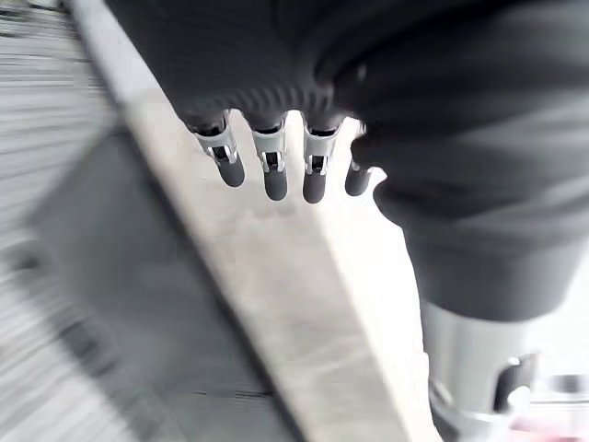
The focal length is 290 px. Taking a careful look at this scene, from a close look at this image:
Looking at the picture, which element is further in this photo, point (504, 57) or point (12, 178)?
point (12, 178)

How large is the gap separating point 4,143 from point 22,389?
0.562 metres

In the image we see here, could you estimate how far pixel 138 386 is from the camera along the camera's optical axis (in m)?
0.786

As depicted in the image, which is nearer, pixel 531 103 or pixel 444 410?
pixel 531 103

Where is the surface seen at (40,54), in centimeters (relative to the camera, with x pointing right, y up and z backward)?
(-71.2, 50.1, -77.4)

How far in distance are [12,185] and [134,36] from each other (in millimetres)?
887

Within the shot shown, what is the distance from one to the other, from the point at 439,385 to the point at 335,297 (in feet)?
0.759

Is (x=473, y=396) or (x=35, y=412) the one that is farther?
(x=35, y=412)

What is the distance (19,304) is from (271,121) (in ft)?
2.710

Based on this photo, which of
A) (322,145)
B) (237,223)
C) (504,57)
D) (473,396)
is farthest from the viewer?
(237,223)

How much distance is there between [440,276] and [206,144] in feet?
0.383

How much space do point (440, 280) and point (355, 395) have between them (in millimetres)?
394

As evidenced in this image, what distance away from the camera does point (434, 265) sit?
0.244ft

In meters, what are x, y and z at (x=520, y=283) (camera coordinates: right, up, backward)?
(0.045, -0.009, -0.060)

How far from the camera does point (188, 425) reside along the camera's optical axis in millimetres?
871

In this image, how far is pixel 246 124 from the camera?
0.287 meters

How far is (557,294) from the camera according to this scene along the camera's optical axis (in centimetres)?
6.1

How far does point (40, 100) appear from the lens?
75.4 centimetres

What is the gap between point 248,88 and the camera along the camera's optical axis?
2.62 inches

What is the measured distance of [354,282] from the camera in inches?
12.84

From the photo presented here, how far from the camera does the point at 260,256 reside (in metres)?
0.360

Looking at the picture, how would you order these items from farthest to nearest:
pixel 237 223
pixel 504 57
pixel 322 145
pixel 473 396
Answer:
pixel 237 223, pixel 322 145, pixel 473 396, pixel 504 57

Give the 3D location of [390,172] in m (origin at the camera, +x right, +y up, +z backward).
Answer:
(0.020, 0.015, -0.065)
